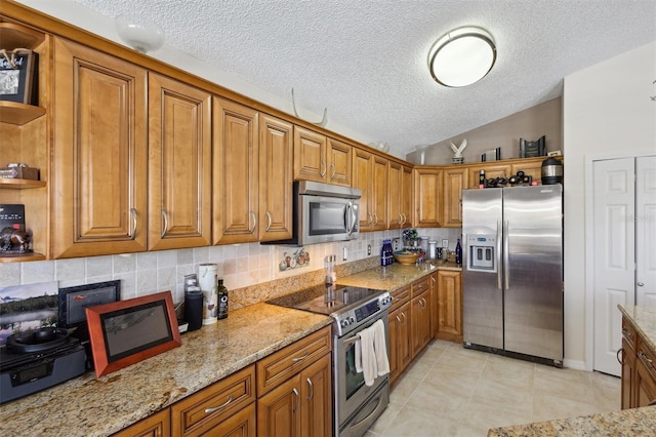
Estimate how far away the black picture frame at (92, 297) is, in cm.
148.0
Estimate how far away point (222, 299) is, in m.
2.01
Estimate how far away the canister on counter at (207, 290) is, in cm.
191.7
